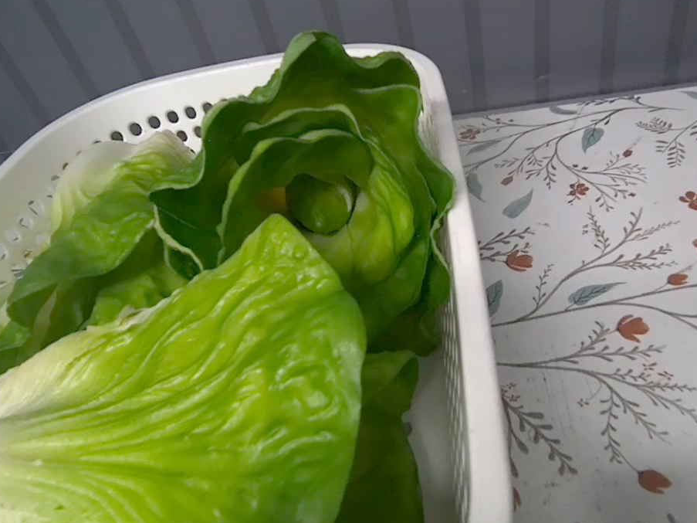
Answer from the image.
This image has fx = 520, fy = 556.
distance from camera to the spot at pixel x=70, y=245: 8.8 in
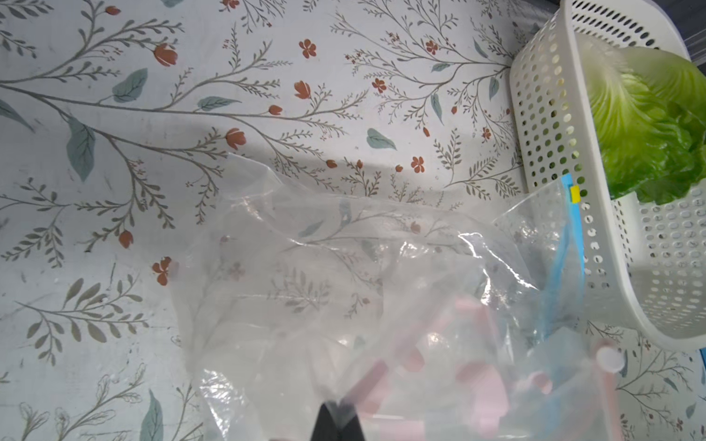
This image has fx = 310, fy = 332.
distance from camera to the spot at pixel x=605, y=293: 11.4 in
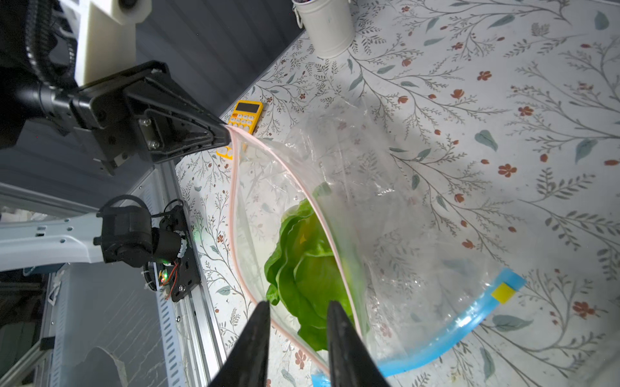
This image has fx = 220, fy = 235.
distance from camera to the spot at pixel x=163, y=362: 15.7 in
